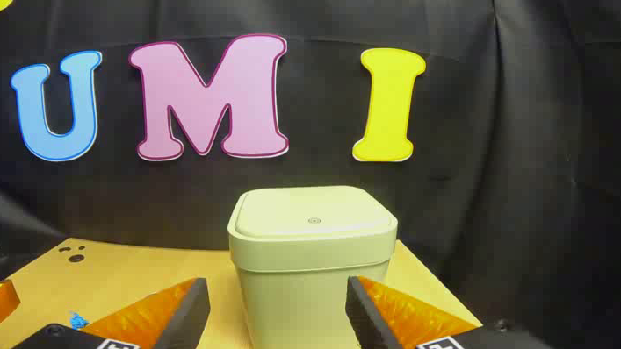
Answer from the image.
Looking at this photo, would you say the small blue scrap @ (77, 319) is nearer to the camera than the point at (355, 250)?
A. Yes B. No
B.
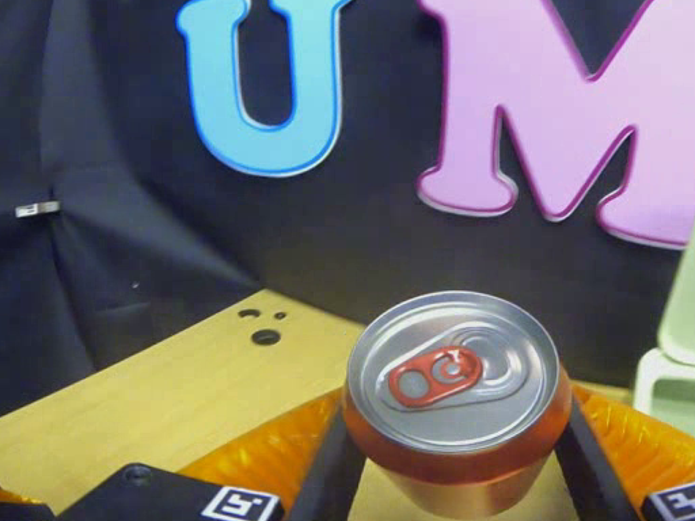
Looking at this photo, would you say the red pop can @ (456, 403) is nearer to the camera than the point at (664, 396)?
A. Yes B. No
A.
